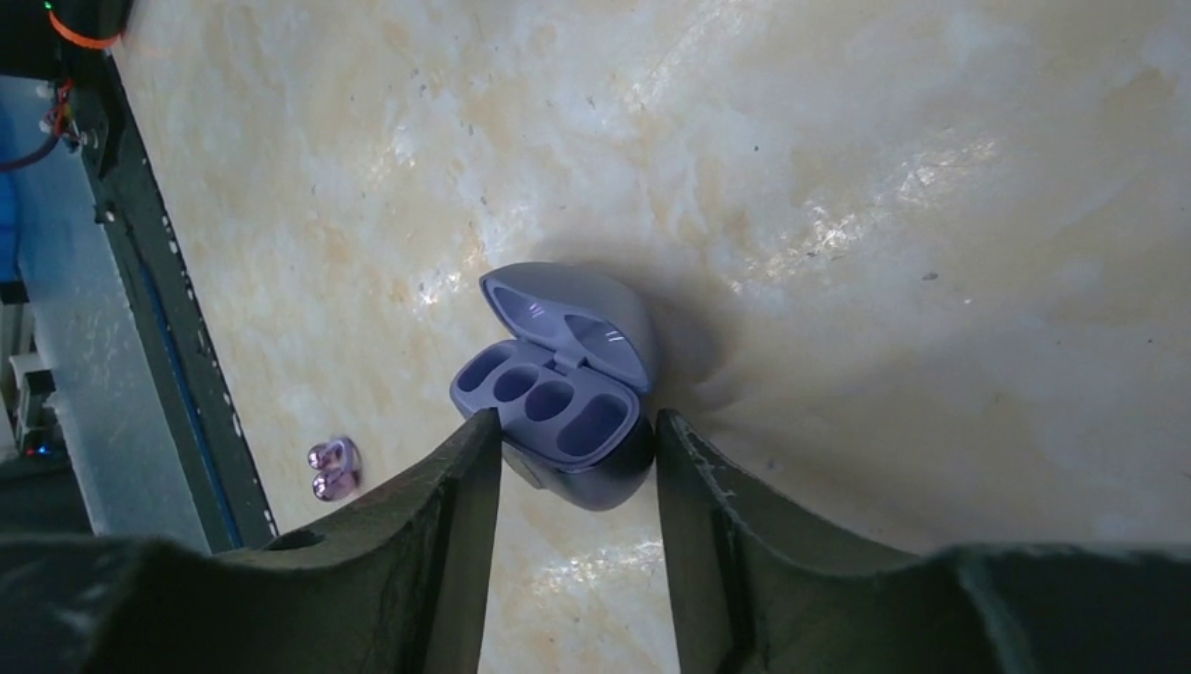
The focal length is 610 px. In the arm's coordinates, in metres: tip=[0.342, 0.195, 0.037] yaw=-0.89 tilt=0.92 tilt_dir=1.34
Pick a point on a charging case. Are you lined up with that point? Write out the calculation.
Charging case: at (563, 378)
Going straight down, the gripper lands at: (579, 424)
Error right in the image ~ -0.003 m
Error up in the image ~ 0.012 m
Image right, in the arm's axes = (cos(yaw), sin(yaw)) = (cos(-0.89), sin(-0.89)) = (0.629, -0.777)
Image up, in the arm's axes = (-sin(yaw), cos(yaw)) = (0.777, 0.629)
Move = error right * image right + error up * image up = -0.003 * (0.629, -0.777) + 0.012 * (0.777, 0.629) = (0.007, 0.010) m
Goal = tip + move = (0.342, 0.195) + (0.007, 0.010) = (0.349, 0.205) m
Length of the move = sqrt(0.007**2 + 0.010**2) = 0.012 m
Lined up (within 0.02 m)? 0.012 < 0.02, so yes
